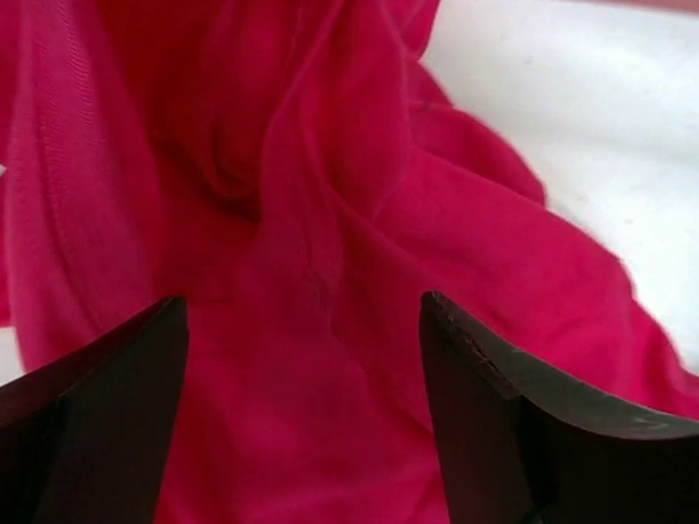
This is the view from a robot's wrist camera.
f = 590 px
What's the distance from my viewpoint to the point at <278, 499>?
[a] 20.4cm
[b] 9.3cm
a
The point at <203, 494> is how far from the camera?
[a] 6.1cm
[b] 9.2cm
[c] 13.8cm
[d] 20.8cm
d
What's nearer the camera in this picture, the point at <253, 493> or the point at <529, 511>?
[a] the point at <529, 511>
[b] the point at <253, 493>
a
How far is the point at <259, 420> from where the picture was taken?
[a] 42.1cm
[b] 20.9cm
b
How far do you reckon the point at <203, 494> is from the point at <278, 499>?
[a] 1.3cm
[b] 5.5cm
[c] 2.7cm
c
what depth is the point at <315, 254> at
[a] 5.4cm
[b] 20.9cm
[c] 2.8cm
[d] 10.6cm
b
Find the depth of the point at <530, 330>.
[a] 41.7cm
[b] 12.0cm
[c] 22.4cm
c
